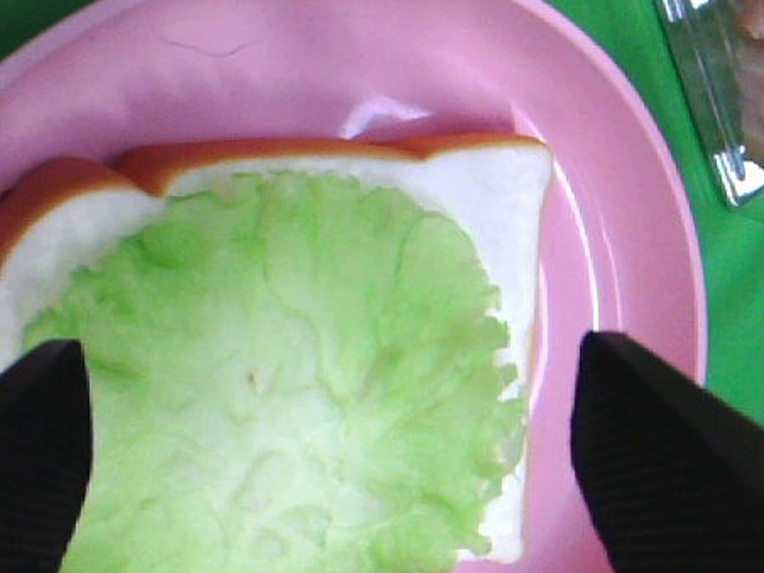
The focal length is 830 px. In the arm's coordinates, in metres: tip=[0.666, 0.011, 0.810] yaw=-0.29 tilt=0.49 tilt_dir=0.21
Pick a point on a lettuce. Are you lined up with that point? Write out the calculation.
Lettuce: pixel (293, 338)
Where the gripper would land: (218, 303)
Offset right in the image ≈ 0.016 m
Offset up in the image ≈ -0.009 m
Image right, in the arm's axes = (cos(yaw), sin(yaw)) = (cos(-0.29), sin(-0.29)) = (0.958, -0.286)
Image up, in the arm's axes = (-sin(yaw), cos(yaw)) = (0.286, 0.958)
Move = offset right × image right + offset up × image up = 0.016 × (0.958, -0.286) + (-0.009) × (0.286, 0.958) = (0.013, -0.013) m
New position = tip + move = (0.666, 0.011) + (0.013, -0.013) = (0.679, -0.002) m
Length of the move = √(0.013² + (-0.013)²) = 0.018 m
Lined up (within 0.02 m)? 0.018 < 0.02, so yes
